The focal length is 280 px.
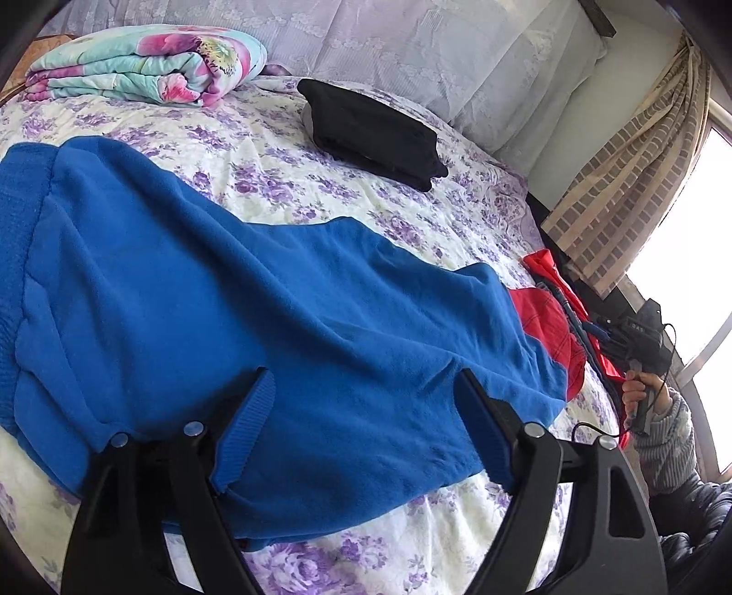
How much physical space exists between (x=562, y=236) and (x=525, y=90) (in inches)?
20.97

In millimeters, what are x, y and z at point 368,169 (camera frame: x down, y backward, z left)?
(-206, -409, -7)

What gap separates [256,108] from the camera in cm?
39.8

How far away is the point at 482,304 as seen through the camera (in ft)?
0.709

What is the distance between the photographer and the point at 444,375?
5.97 inches

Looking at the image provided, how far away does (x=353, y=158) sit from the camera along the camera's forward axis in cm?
37.5

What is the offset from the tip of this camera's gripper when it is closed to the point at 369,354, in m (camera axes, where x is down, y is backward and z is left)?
(-0.009, 0.000, -0.003)

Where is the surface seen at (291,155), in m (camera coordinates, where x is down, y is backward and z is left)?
(-0.183, -0.313, 0.091)

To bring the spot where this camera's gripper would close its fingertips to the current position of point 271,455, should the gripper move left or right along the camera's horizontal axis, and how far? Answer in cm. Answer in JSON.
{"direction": "left", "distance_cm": 3.3}

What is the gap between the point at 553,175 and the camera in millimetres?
860

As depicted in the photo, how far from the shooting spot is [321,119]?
329 mm

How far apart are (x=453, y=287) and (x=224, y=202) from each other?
19.0 cm

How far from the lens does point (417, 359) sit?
14.5 centimetres

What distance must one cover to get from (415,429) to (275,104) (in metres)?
0.608

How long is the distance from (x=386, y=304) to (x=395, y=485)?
0.112 metres

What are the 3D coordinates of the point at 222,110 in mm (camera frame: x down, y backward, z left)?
(-266, -291, 197)

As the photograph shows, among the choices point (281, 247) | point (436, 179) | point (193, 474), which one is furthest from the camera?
point (436, 179)

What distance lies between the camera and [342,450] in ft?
0.321

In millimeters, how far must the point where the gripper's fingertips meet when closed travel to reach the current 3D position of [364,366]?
5

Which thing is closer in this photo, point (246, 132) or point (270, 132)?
point (246, 132)

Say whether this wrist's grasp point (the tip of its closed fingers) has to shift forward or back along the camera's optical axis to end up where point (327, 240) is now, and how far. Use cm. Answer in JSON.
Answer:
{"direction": "forward", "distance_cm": 6.0}

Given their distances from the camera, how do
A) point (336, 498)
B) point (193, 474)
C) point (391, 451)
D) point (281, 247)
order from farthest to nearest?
point (281, 247), point (391, 451), point (336, 498), point (193, 474)

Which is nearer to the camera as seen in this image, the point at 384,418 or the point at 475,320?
the point at 384,418

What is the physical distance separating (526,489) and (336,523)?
0.211 feet

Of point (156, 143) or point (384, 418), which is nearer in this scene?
point (384, 418)

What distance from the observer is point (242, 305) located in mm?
102

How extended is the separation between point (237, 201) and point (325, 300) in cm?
11.8
